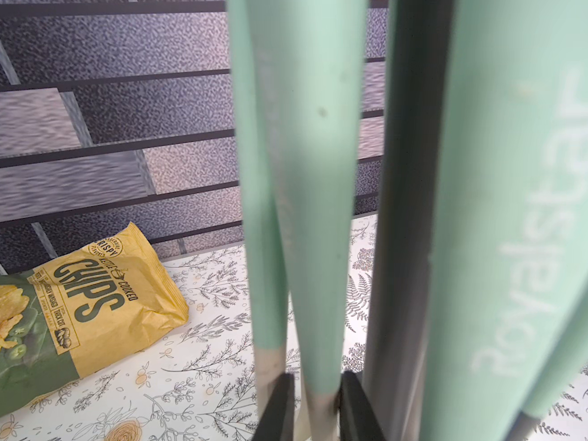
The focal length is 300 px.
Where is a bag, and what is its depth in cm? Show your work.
Pixel: (31, 329)
Endpoints: (14, 274), (68, 382)
Apparent span = sqrt((68 - 14)**2 + (382 - 274)**2) = 121 px
Actual span ~ 15.2 cm
Depth = focal length * actual span / apparent span = 300 * 15.2 / 121 = 37.7 cm
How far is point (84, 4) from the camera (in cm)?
39.1
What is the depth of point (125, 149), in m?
0.489
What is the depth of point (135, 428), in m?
0.337
